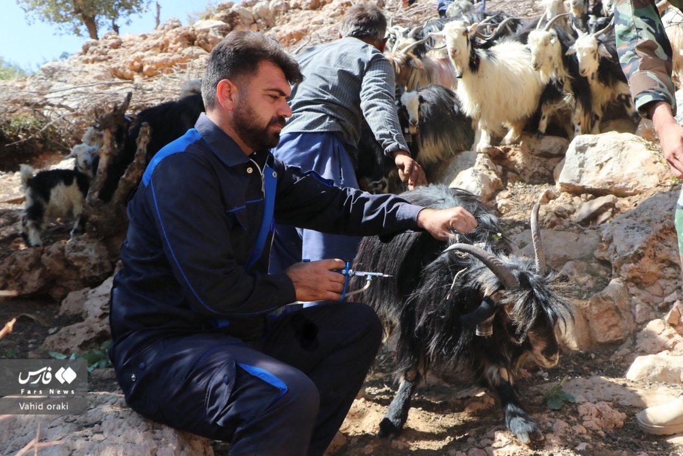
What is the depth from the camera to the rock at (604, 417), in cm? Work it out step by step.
Edges: (579, 416), (626, 415)
True span across the view ≈ 24.5 cm
Span in the image = √((626 − 579)² + (416 − 415)²) = 47 px
Focal length ≈ 590 px
Depth = focal length × true span ÷ span in the image = 590 × 24.5 ÷ 47 = 307.6 cm
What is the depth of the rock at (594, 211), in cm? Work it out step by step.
Edges: (573, 221), (614, 195)
True span across the view ≈ 39.7 cm
Span in the image = √((614 − 573)² + (221 − 195)²) = 49 px
Depth = focal length × true span ÷ span in the image = 590 × 39.7 ÷ 49 = 478.0 cm
